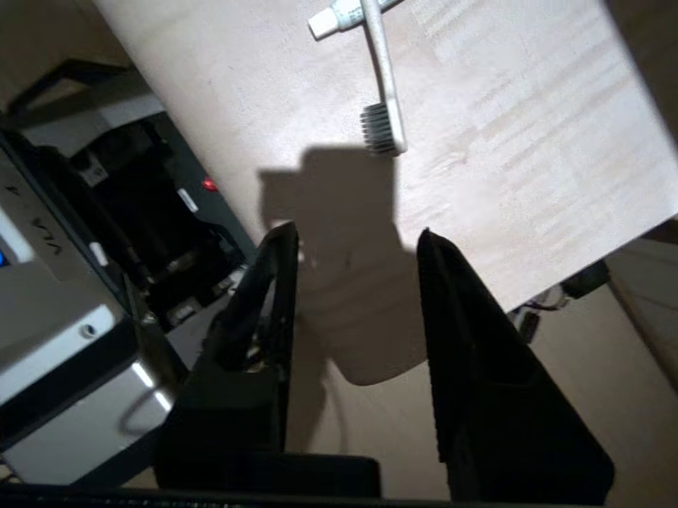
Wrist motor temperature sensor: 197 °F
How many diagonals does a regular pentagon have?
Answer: A regular pentagon has five diagonals.
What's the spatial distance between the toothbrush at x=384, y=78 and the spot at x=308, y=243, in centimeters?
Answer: 8.7 cm
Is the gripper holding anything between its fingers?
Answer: No, nothing
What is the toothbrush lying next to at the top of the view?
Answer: The toothbrush is lying on top of, and right beside, a small tube with a white cap.
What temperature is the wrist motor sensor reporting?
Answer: 197 °F
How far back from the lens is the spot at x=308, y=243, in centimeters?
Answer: 23.5 cm
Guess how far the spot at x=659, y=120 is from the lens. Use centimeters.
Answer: 22.4 cm
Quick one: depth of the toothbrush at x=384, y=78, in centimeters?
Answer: 21.6 cm
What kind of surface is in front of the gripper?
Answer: A pale, wood-like tabletop
